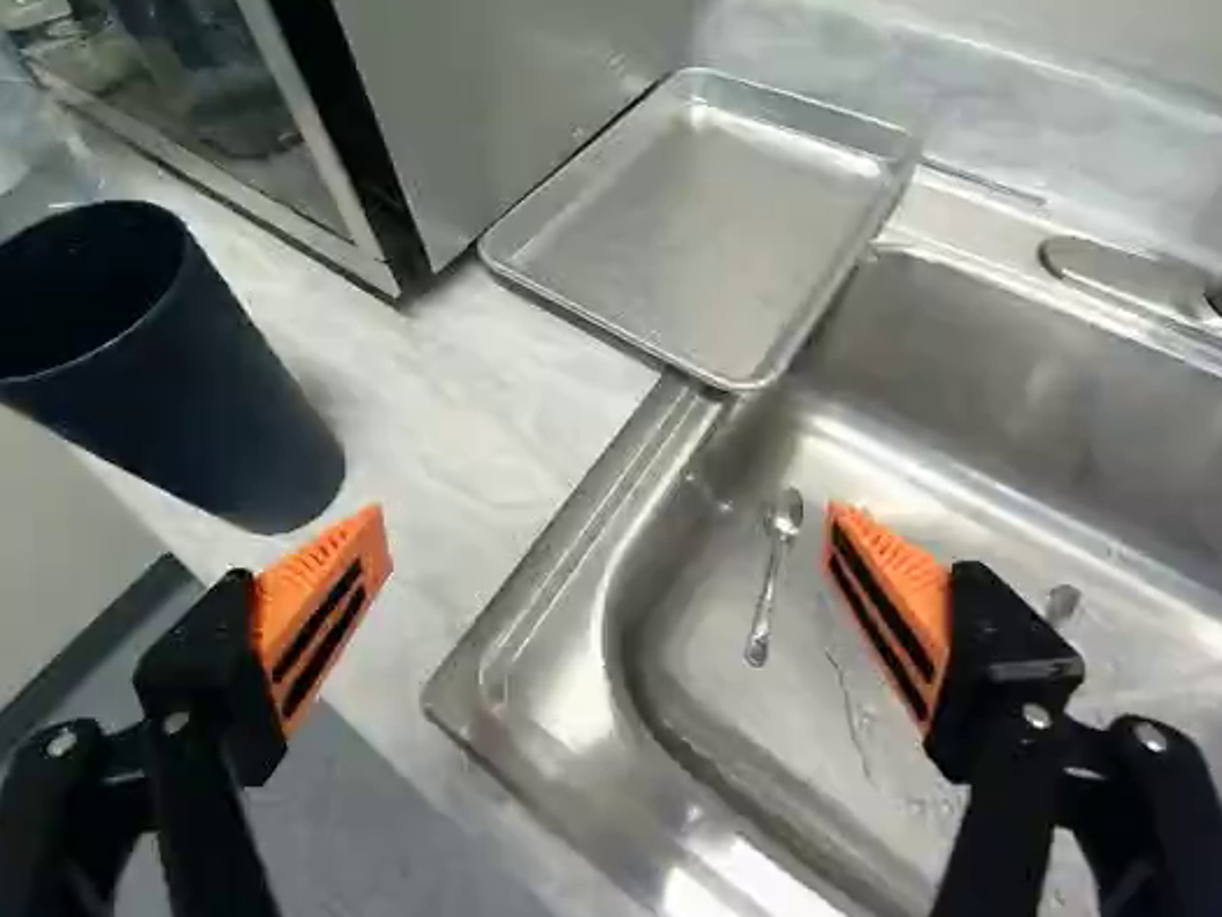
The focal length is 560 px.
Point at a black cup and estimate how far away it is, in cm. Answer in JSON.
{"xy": [96, 322], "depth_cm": 24.4}
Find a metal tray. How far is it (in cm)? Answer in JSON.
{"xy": [701, 233], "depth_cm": 44.8}
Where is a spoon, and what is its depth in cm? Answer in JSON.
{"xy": [783, 517], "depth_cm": 52.2}
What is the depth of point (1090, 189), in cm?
44.5
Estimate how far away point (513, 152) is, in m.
0.391
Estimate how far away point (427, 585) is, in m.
0.303
